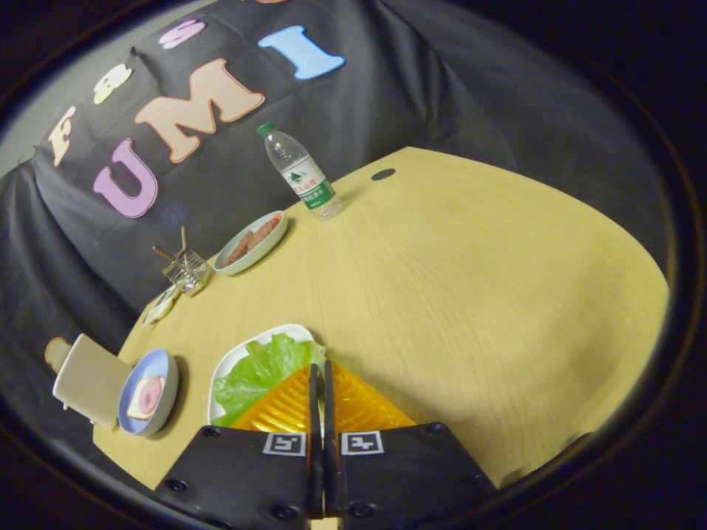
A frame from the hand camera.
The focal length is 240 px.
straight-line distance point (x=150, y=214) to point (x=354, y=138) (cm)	78.7
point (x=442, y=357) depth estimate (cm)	14.7
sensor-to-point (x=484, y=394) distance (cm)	10.9
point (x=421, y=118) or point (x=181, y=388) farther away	point (x=421, y=118)
